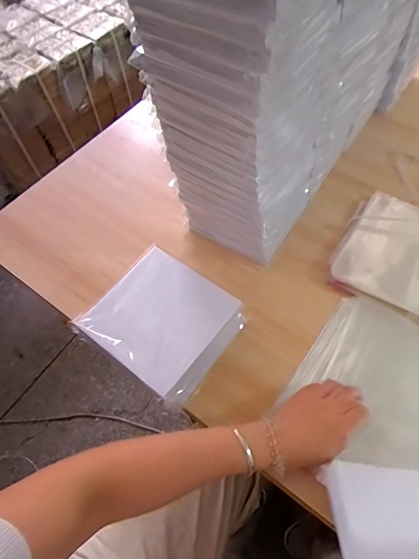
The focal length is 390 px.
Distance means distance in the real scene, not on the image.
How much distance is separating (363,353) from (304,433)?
0.162m

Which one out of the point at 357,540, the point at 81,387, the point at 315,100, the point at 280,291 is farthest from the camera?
the point at 81,387

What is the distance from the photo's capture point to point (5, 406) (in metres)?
1.351

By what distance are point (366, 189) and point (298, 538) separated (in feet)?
2.481

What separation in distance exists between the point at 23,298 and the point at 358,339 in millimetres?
1367

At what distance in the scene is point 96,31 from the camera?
138.4 centimetres

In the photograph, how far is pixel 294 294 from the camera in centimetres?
61.1

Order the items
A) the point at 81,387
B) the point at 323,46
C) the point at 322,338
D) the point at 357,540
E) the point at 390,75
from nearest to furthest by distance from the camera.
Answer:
the point at 357,540
the point at 323,46
the point at 322,338
the point at 390,75
the point at 81,387

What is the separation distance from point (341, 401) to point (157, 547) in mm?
291

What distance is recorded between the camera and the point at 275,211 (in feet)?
1.794

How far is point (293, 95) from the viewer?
1.350ft

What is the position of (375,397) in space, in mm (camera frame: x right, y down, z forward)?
(219, 156, 514)

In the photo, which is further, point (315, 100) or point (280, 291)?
point (280, 291)

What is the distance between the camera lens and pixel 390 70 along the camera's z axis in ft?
2.327

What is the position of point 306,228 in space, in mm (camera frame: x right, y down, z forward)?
(163, -86, 652)

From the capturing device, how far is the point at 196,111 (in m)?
0.448

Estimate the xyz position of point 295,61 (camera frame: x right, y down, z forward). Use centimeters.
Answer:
(8.2, -20.9, 37.1)

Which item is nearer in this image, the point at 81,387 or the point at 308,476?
the point at 308,476

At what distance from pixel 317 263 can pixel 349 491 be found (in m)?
0.336

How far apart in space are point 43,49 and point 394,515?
1.608 metres

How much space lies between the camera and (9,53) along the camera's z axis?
1319 millimetres

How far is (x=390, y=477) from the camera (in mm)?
406
